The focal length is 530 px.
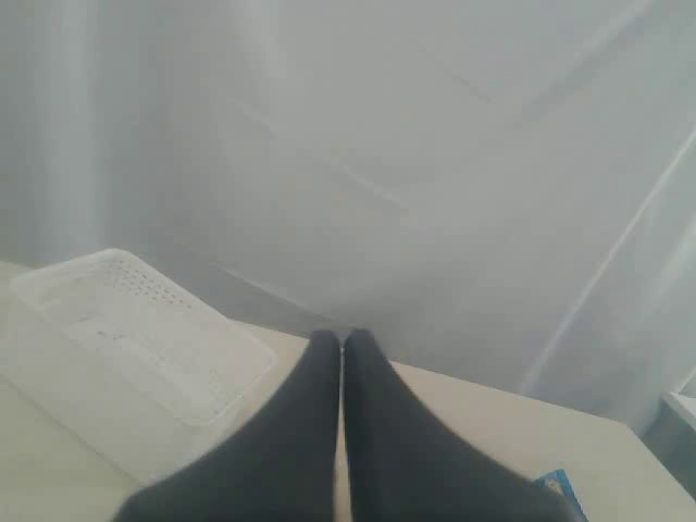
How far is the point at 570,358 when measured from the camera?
4.287ft

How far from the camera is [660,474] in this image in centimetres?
98.9

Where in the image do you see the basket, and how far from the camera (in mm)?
(132,338), 628 mm

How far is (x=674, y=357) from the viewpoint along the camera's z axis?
4.505 feet

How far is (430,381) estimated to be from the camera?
34.92 inches

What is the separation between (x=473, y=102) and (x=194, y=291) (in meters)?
0.640

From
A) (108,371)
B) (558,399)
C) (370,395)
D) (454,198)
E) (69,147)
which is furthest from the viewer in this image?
(558,399)

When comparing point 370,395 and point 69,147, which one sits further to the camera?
point 69,147

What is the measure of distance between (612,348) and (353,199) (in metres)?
0.775

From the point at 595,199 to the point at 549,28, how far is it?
1.206ft

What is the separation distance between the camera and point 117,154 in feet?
2.858

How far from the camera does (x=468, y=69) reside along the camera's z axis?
934mm

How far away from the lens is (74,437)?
48.1cm

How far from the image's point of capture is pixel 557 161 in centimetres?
104.1

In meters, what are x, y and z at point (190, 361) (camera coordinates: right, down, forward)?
(-0.181, 0.144, 0.624)

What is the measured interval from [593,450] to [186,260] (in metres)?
0.806

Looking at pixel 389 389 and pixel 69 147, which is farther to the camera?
pixel 69 147

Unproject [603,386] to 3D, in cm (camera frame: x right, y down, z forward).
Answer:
(65.2, 37.9, 137.5)
